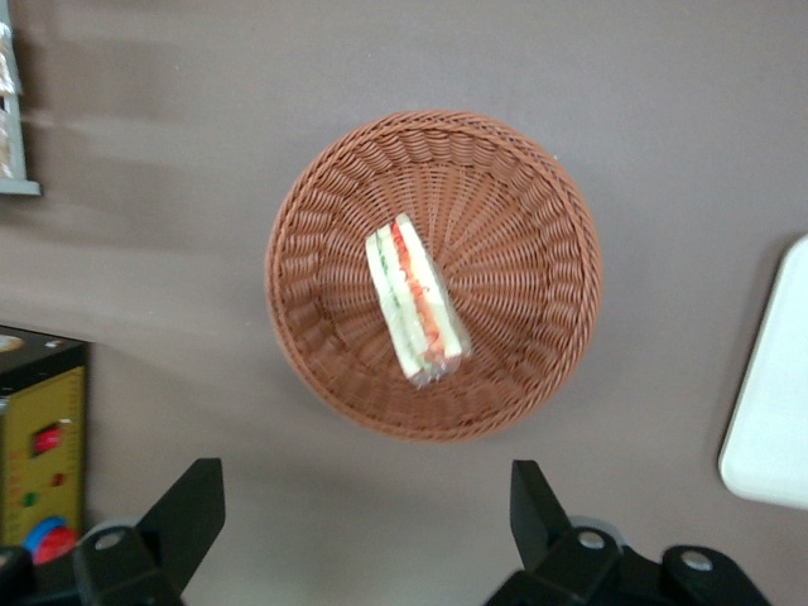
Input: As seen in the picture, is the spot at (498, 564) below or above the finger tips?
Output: below
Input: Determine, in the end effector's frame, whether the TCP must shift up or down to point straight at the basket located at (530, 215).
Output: up
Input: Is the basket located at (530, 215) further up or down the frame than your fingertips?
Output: up
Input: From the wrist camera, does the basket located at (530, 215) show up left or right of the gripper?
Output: right
